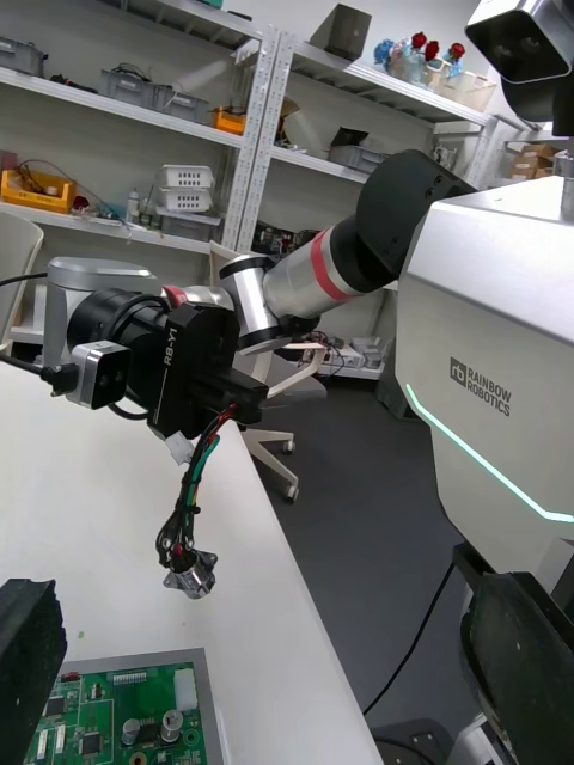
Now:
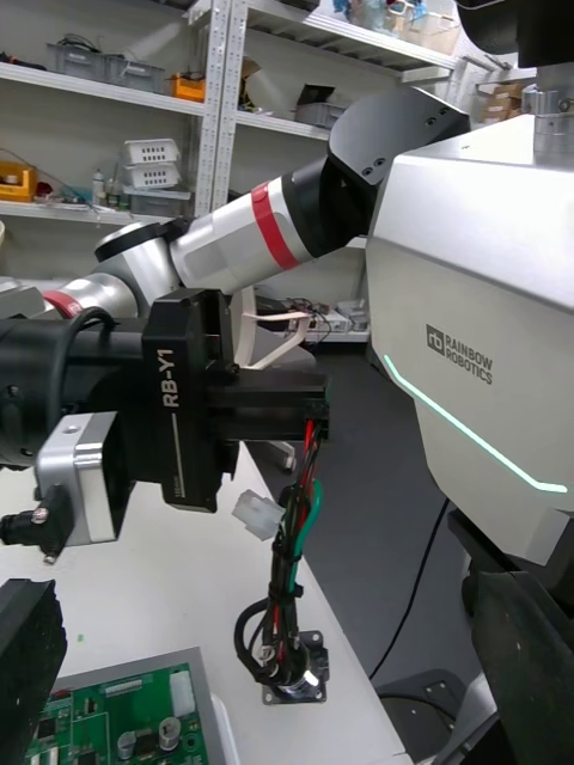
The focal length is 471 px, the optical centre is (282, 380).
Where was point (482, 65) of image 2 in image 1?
[513, 124]
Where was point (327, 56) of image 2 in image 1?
[363, 103]
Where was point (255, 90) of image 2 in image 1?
[292, 128]
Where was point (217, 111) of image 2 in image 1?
[254, 145]
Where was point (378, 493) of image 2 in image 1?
[378, 530]
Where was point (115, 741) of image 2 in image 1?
[120, 726]
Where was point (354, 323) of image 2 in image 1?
[367, 360]
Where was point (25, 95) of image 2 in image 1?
[75, 114]
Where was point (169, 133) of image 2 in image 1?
[205, 161]
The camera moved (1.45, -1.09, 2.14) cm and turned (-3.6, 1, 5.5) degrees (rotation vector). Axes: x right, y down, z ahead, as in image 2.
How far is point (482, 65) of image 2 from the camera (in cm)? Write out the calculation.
Match in image 1: (513, 124)
Lens distortion: too large to triangulate
Depth by eye ≈ 278.9 cm
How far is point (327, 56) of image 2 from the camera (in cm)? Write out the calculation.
Match in image 1: (363, 103)
Lens distortion: small
Without the rotation = (363, 103) rotated by (3.6, -1, -5.5) degrees = (328, 56)
Disparity in x = 328 - 327 = 1 px, too small to triangulate
Depth by eye ≈ 287.0 cm
